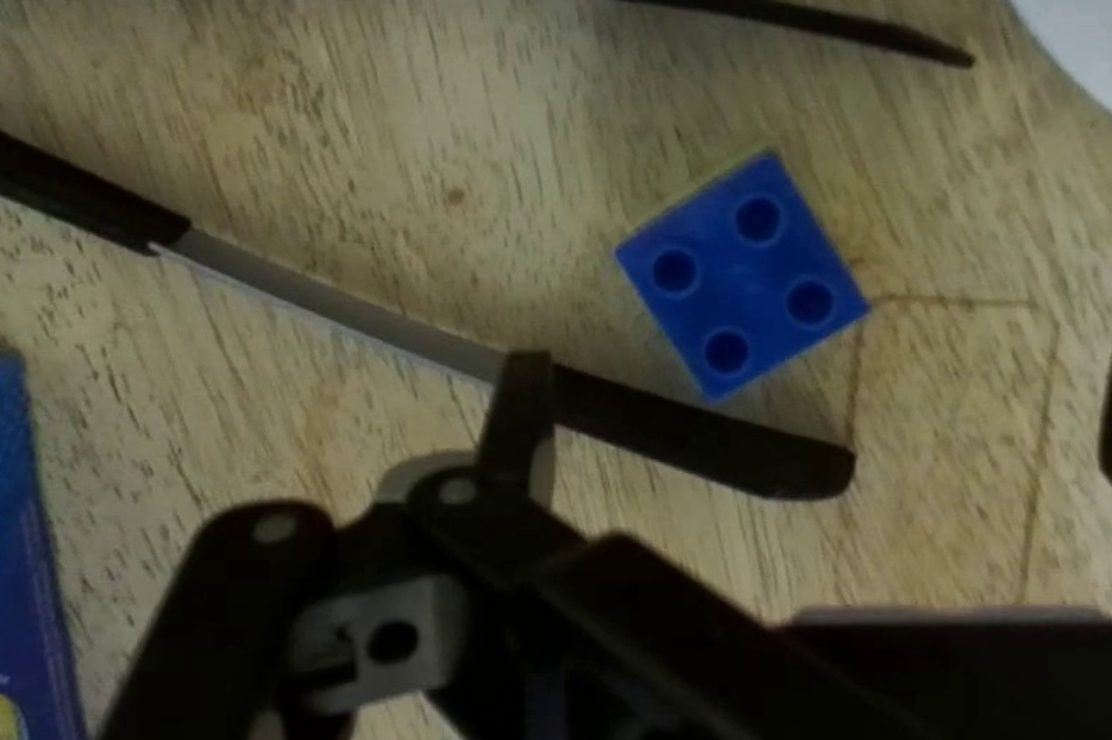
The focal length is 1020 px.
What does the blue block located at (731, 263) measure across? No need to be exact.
0.03 meters
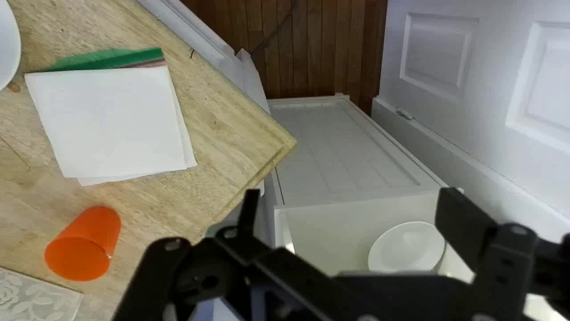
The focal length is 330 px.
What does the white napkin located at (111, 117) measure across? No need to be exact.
0.17 meters
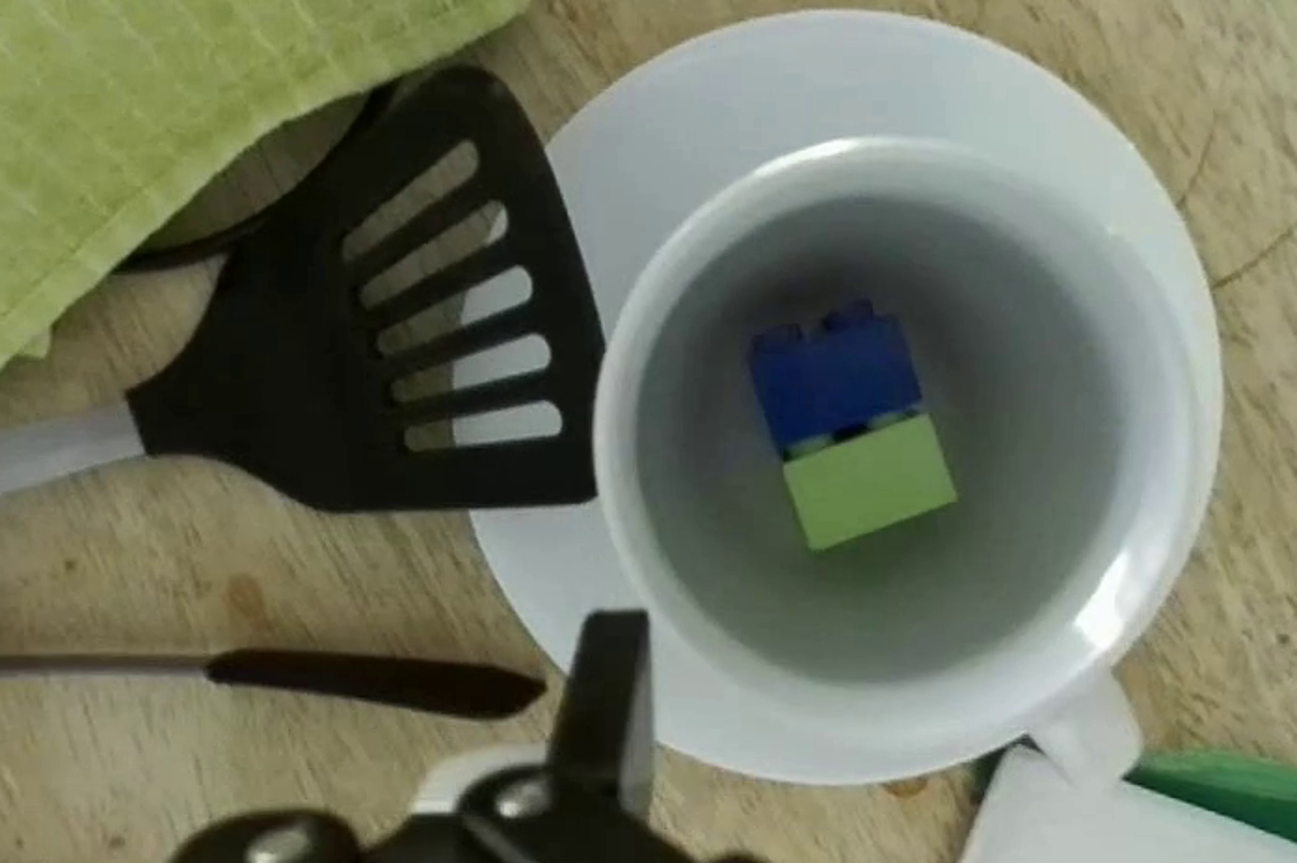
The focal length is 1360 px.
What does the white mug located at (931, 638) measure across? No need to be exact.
0.10 meters
